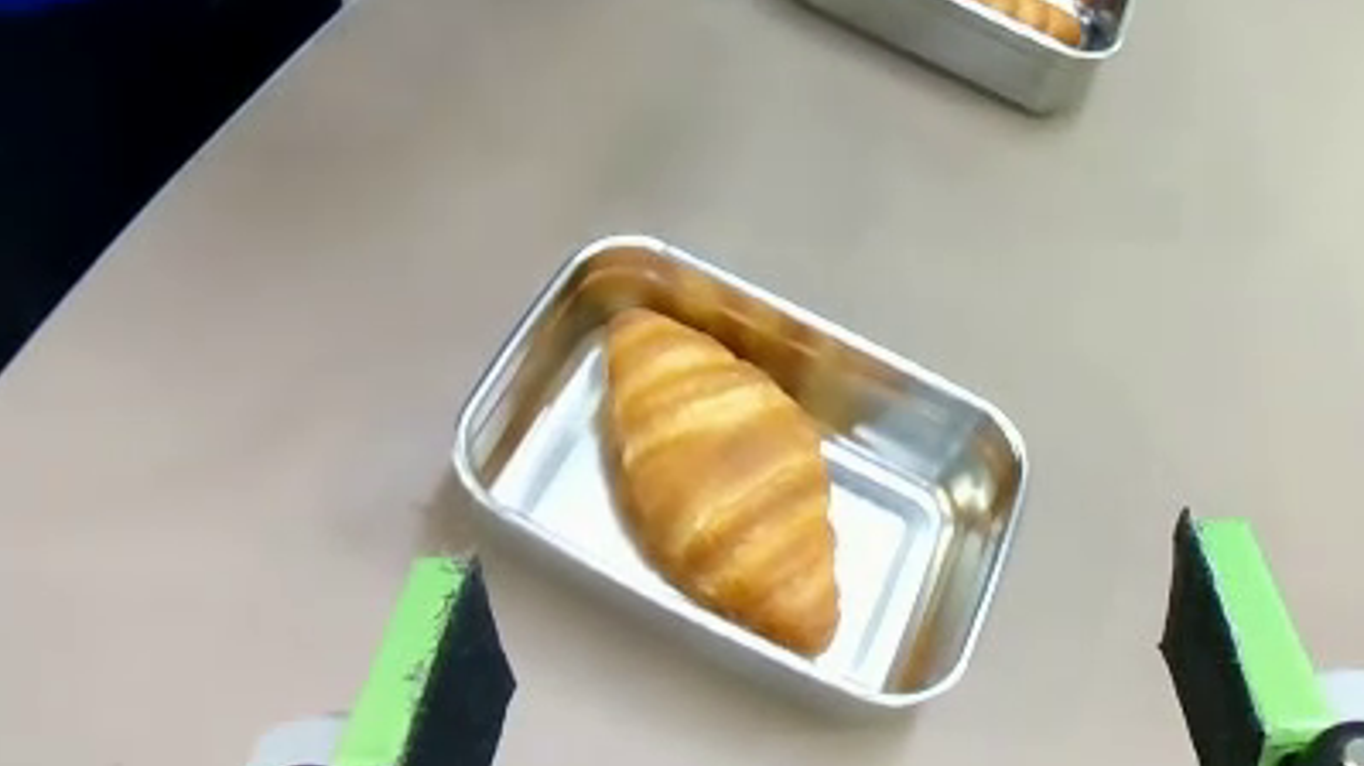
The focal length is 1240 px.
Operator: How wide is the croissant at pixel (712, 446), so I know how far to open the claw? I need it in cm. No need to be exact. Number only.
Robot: 7
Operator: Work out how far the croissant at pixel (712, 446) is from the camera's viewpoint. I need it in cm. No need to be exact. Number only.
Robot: 43
